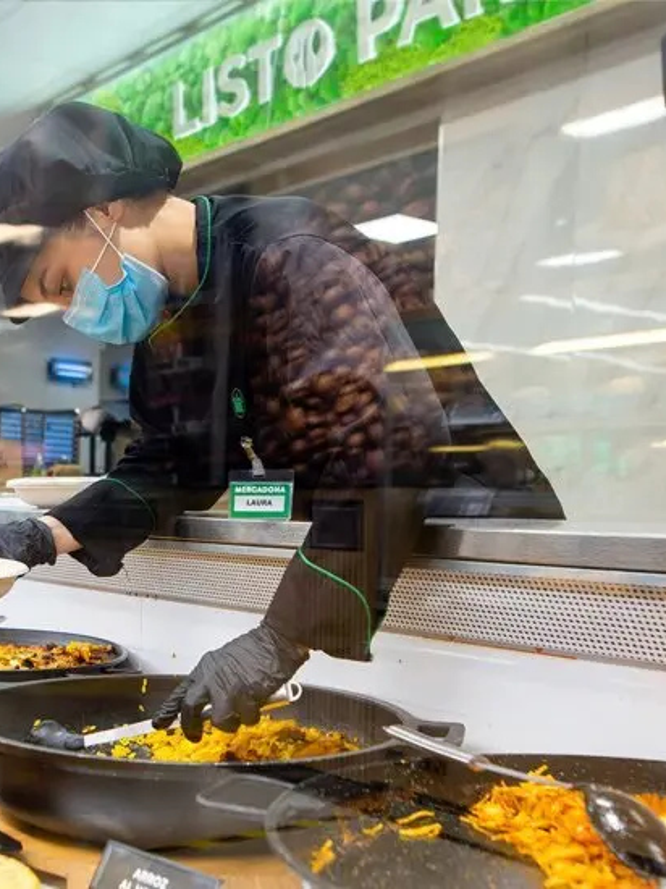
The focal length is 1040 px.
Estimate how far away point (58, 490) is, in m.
2.074
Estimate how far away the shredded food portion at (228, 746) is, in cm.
128.4
